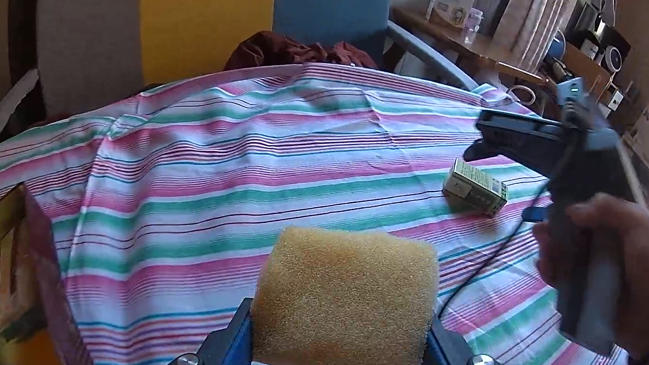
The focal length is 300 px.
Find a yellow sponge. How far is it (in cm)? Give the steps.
Location: (341, 304)
Edge pixels: (257, 287), (432, 316)
Size in the image = √((432 − 257)² + (316 − 287)²) = 177 px
Real size ≈ 6.1 cm
Depth = focal length × real size / size in the image = 300 × 6.1 / 177 = 10.3 cm
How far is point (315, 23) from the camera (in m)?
0.712
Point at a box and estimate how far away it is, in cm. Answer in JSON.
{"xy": [467, 182], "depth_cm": 28.9}
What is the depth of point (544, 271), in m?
0.157
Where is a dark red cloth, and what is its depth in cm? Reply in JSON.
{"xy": [264, 47], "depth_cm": 50.2}
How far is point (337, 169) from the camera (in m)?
0.295
